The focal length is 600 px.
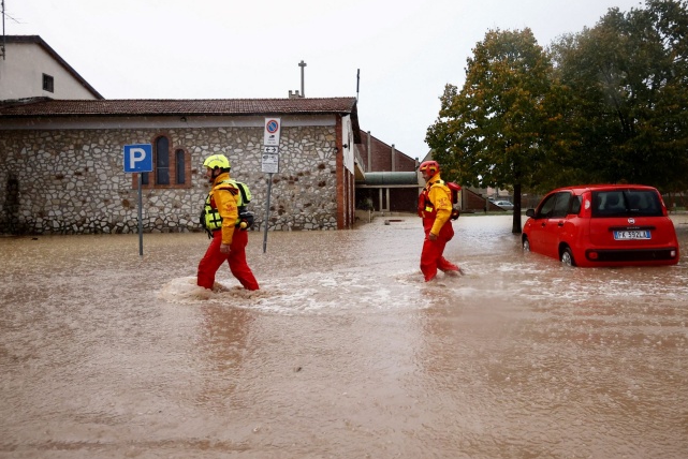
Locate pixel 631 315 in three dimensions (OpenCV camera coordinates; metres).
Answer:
(2.93, 0.88, 6.05)

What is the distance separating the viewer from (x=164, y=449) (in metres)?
2.89

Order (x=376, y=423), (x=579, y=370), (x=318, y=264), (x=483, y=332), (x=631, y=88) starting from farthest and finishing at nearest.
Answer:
1. (x=631, y=88)
2. (x=318, y=264)
3. (x=483, y=332)
4. (x=579, y=370)
5. (x=376, y=423)

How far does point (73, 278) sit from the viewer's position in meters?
9.94

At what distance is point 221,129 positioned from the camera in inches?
983

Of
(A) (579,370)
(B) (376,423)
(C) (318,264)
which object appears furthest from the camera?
(C) (318,264)

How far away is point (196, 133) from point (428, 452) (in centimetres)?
2366

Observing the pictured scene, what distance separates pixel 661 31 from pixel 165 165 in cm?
1962

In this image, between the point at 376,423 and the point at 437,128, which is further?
the point at 437,128

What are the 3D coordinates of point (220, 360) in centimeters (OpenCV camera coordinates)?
(-94, 100, 459)

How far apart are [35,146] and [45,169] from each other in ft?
3.32

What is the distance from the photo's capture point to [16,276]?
10299 mm

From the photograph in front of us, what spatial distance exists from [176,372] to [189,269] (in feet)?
22.7

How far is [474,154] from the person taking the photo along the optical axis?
22.2 metres

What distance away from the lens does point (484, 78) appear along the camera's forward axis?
74.9 ft

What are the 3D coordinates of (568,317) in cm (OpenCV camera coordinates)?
(226, 89, 599)

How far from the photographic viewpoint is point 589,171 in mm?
21719

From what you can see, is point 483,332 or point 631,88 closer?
point 483,332

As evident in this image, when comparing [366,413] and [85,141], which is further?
[85,141]

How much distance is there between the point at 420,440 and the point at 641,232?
809 centimetres

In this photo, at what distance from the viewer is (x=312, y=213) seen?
81.7ft

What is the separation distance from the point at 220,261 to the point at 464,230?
1970 centimetres

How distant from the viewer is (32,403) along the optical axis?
361 cm
